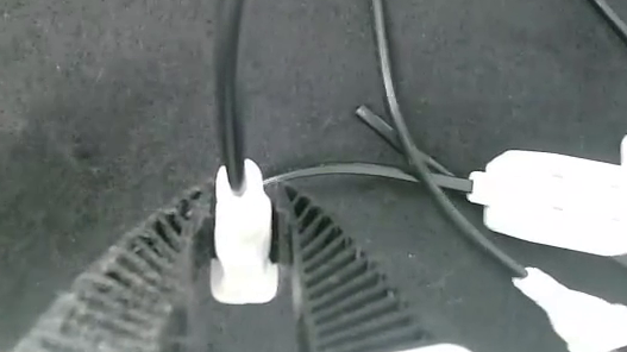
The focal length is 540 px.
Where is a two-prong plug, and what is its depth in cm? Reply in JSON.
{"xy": [244, 259], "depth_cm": 12.0}
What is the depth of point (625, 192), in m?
0.198
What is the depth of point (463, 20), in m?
0.211
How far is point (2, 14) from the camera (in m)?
0.207
